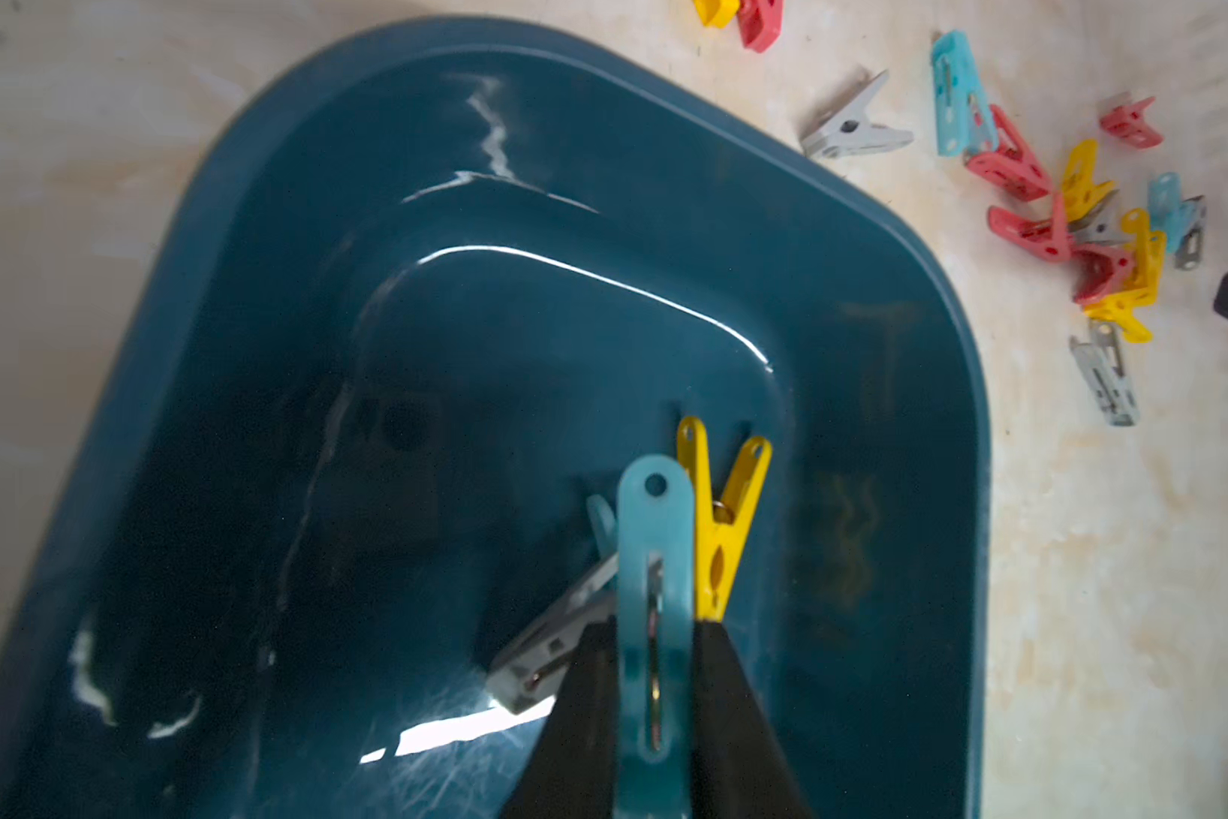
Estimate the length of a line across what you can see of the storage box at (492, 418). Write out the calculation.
Real size ≈ 16.4 cm
Edges: (96, 418), (987, 418)
Size in pixels = 987 − 96 = 891 px
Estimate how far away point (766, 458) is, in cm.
16.2
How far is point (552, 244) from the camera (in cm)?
14.0
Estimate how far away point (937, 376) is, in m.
0.135
